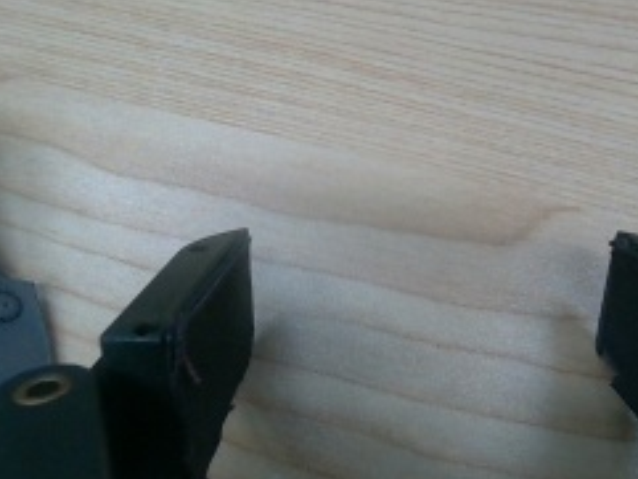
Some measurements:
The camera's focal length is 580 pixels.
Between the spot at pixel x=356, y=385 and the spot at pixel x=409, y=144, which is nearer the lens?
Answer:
That would be the spot at pixel x=356, y=385.
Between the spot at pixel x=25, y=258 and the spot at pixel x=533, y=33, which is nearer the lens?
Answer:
That would be the spot at pixel x=25, y=258.
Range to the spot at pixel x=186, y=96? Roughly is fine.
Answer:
I'd estimate 143 millimetres.
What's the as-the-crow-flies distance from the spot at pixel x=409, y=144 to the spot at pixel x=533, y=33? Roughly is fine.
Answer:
50 millimetres or so.
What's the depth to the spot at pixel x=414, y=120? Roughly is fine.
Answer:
The spot at pixel x=414, y=120 sits about 134 millimetres away.
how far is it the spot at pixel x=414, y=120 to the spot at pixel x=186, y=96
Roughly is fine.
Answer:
55 millimetres or so.
